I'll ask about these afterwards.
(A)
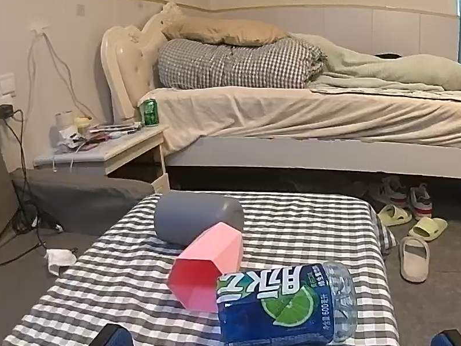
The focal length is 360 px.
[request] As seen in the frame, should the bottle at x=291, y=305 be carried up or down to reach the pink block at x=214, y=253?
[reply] up
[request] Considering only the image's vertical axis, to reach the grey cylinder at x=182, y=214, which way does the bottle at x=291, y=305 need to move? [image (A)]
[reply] up
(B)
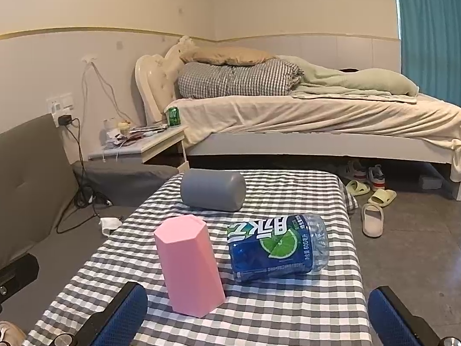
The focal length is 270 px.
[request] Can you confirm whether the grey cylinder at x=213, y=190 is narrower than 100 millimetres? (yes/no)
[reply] yes
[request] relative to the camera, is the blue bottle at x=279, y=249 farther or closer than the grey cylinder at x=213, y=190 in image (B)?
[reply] closer
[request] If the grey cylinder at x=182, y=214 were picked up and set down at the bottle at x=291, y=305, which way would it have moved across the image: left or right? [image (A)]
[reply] right
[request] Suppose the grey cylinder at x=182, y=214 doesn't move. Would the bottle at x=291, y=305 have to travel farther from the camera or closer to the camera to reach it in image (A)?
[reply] farther
